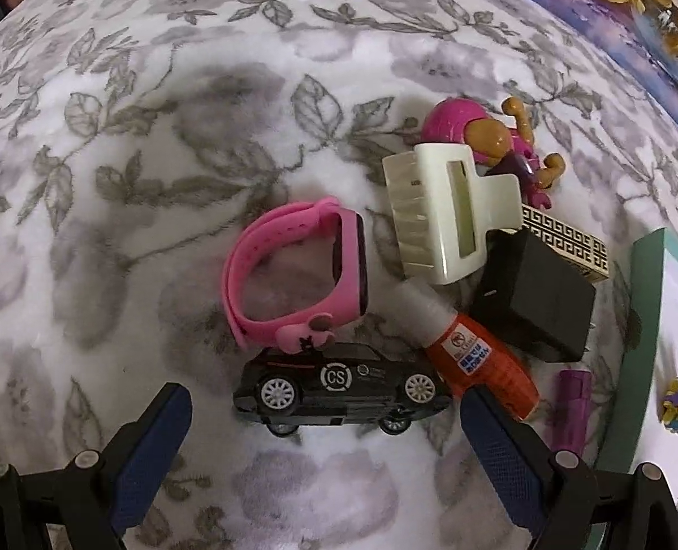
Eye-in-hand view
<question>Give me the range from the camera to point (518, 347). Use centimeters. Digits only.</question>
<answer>13.8</answer>
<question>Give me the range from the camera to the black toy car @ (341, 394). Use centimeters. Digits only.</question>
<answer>10.2</answer>
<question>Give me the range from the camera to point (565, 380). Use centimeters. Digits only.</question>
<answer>13.7</answer>
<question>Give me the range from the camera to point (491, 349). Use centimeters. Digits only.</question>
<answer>12.2</answer>
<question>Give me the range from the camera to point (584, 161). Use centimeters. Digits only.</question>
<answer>18.4</answer>
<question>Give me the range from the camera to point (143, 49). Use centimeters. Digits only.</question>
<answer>16.3</answer>
